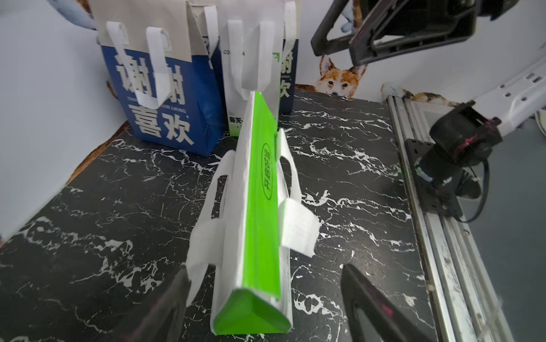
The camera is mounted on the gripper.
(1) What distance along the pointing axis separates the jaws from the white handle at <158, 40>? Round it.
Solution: roughly 29 cm
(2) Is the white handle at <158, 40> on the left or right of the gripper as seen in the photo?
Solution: left
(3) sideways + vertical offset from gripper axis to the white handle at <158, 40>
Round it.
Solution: 17 cm left, 12 cm up
